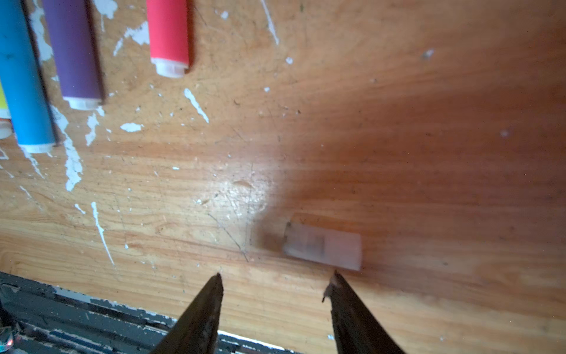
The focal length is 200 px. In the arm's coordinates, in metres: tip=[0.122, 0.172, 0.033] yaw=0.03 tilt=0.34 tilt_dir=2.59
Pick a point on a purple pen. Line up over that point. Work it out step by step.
Purple pen: at (65, 12)
Where the gripper would land: (284, 256)
Offset right in the picture ≈ -0.107 m
Offset up in the picture ≈ 0.117 m
Picture right, in the arm's axes = (cos(yaw), sin(yaw)) = (cos(0.03), sin(0.03)) = (1.000, 0.030)
Picture up, in the arm's axes = (-sin(yaw), cos(yaw)) = (-0.030, 1.000)
Move = offset right × picture right + offset up × picture up = -0.107 × (1.000, 0.030) + 0.117 × (-0.030, 1.000) = (-0.111, 0.114) m
New position = tip + move = (0.122, 0.172) + (-0.111, 0.114) = (0.011, 0.286) m
Distance to move = √((-0.111)² + 0.114²) = 0.159 m
Lined up already (within 0.02 m)? 0.159 ≥ 0.02, so no
